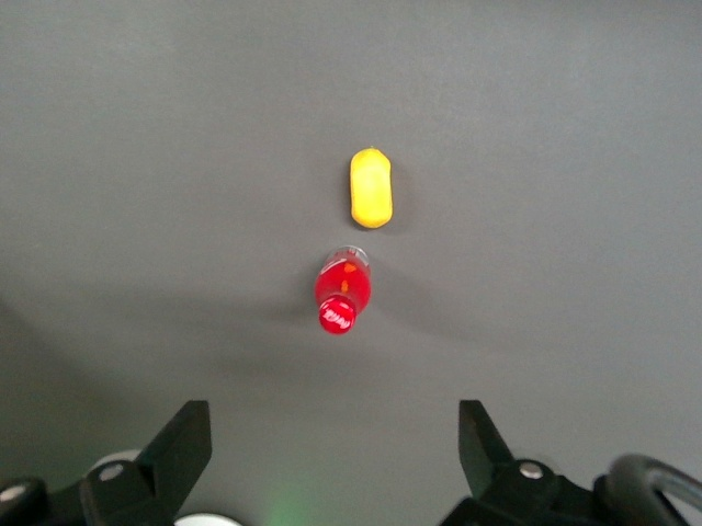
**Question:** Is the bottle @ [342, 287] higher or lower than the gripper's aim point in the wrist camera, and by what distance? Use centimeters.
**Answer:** Up: 0.9 cm.

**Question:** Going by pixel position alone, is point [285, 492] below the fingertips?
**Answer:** Yes.

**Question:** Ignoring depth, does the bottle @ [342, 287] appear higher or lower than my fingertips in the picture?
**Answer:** Higher.

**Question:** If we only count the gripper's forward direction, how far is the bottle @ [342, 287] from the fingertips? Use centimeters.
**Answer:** 19.5 cm.

